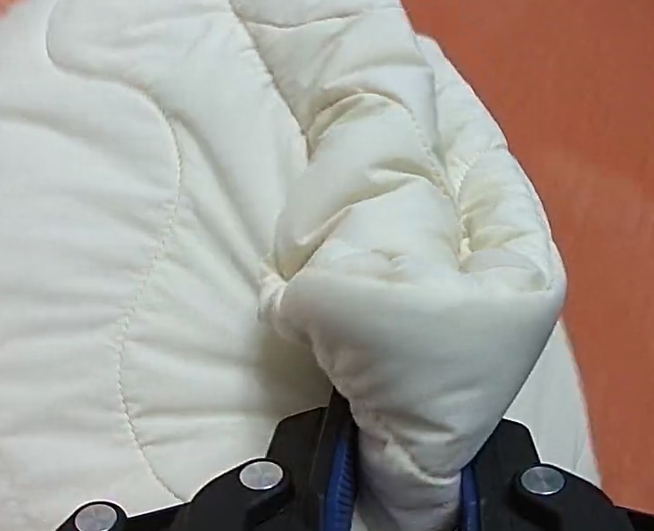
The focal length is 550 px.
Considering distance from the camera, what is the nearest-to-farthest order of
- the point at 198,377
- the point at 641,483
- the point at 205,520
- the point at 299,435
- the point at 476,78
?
the point at 205,520, the point at 299,435, the point at 198,377, the point at 641,483, the point at 476,78

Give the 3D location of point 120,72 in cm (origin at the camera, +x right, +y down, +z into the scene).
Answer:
(-7.2, -6.4, 17.2)

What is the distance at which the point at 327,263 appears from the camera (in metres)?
0.093

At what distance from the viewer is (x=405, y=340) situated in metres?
0.082

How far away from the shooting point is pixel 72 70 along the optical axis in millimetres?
176

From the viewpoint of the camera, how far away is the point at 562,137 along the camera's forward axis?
448mm

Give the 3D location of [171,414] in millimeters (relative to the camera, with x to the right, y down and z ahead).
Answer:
(-40, 38, 134)

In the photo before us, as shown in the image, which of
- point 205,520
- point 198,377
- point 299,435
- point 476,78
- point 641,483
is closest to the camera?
point 205,520

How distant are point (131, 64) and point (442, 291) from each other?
0.143 metres

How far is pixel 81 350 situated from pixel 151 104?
0.079 m

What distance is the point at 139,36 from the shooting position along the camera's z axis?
0.575ft

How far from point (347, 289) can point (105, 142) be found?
0.117 m

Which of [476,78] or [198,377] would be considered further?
[476,78]

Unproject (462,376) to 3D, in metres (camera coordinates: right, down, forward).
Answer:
(0.021, 0.017, 0.083)

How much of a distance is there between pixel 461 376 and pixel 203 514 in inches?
1.76

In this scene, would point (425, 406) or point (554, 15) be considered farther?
point (554, 15)

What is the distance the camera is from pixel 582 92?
50.7 cm

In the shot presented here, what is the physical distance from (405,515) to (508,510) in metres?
0.021

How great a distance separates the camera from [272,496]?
0.079 meters

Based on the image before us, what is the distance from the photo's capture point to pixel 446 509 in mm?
88

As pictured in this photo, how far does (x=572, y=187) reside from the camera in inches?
16.17

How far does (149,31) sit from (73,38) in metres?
0.034

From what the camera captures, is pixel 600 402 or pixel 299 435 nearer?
pixel 299 435
